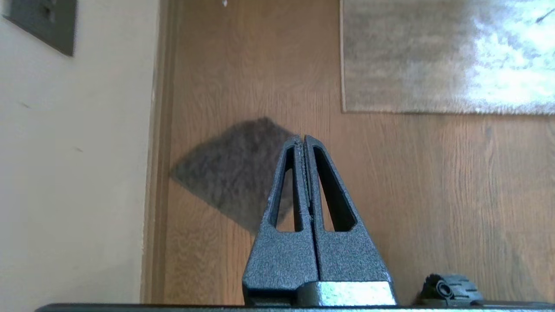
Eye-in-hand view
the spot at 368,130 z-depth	65.9 cm
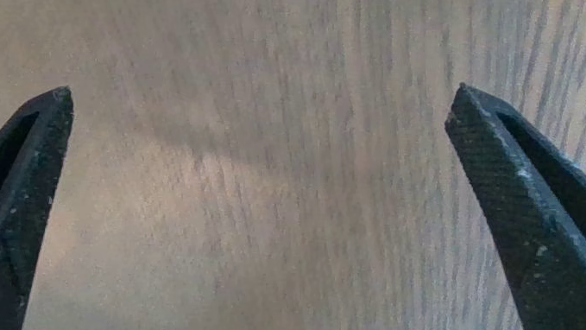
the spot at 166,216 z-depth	28.2 cm
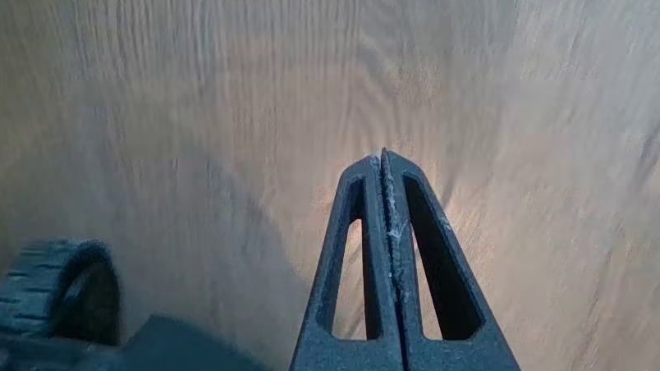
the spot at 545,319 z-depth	53.3 cm
